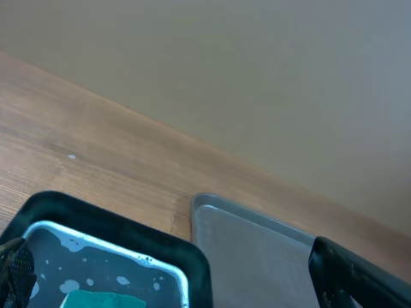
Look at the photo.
### does the basin at (x=104, y=248) fall within 10 centimeters of gripper tips
(yes/no)
No

